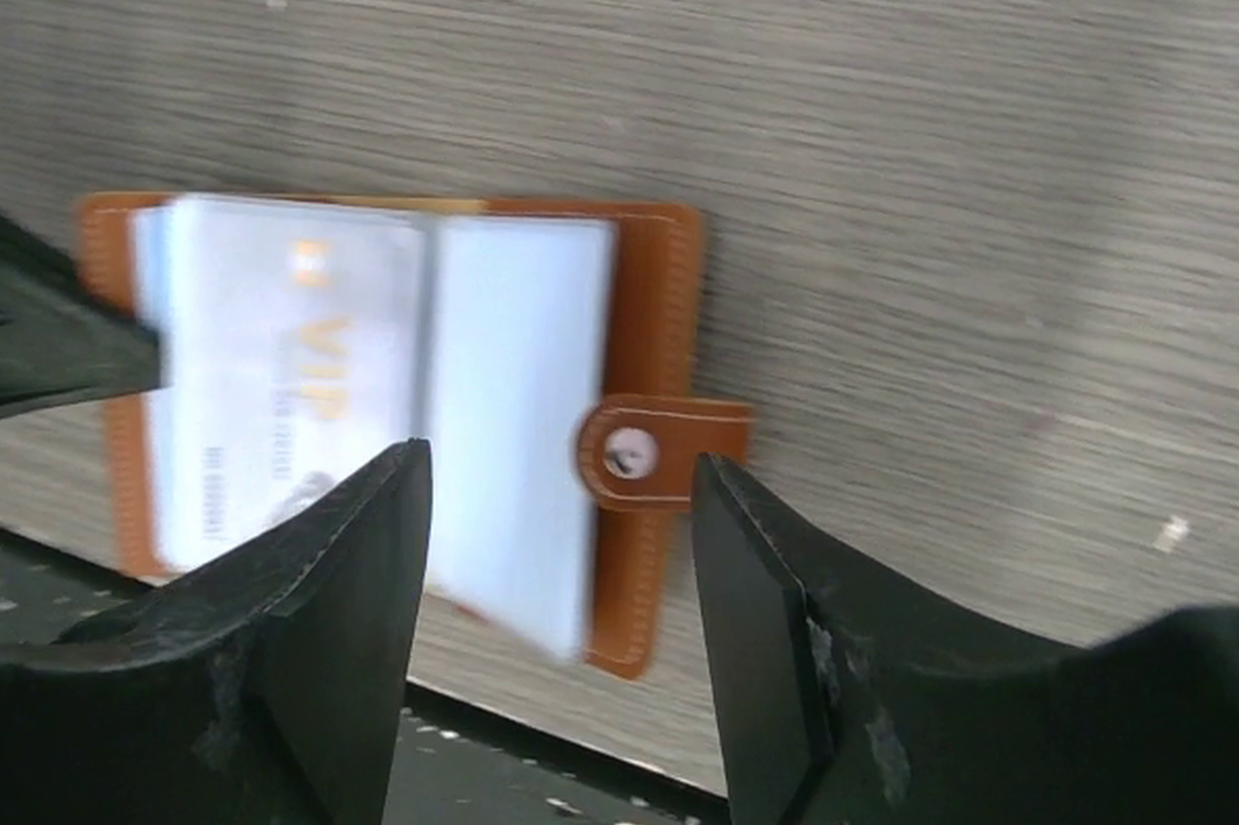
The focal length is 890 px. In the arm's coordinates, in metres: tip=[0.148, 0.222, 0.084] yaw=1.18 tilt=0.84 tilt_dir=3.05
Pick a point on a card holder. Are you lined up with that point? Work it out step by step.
Card holder: pixel (646, 432)
Spot straight below the gripper: (601, 444)
Gap right in the picture ≈ 0.009 m
Gap up in the picture ≈ 0.003 m
Picture right, in the arm's axes = (cos(yaw), sin(yaw)) = (cos(1.18), sin(1.18)) = (0.381, 0.925)
Picture up, in the arm's axes = (-sin(yaw), cos(yaw)) = (-0.925, 0.381)
Move = gap right × picture right + gap up × picture up = 0.009 × (0.381, 0.925) + 0.003 × (-0.925, 0.381) = (0.001, 0.009) m
New position = tip + move = (0.148, 0.222) + (0.001, 0.009) = (0.149, 0.231) m
Length of the move = √(0.001² + 0.009²) = 0.009 m
Lined up (within 0.02 m)? 0.009 < 0.02, so yes
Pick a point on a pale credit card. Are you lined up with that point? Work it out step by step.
Pale credit card: pixel (293, 277)
Spot straight below the gripper: (601, 444)
Gap right in the picture ≈ -0.081 m
Gap up in the picture ≈ 0.032 m
Picture right, in the arm's axes = (cos(yaw), sin(yaw)) = (cos(1.18), sin(1.18)) = (0.381, 0.925)
Picture up, in the arm's axes = (-sin(yaw), cos(yaw)) = (-0.925, 0.381)
Move = gap right × picture right + gap up × picture up = -0.081 × (0.381, 0.925) + 0.032 × (-0.925, 0.381) = (-0.060, -0.063) m
New position = tip + move = (0.148, 0.222) + (-0.060, -0.063) = (0.088, 0.159) m
Length of the move = √((-0.060)² + (-0.063)²) = 0.087 m
Lined up (within 0.02 m)? 0.087 ≥ 0.02, so no
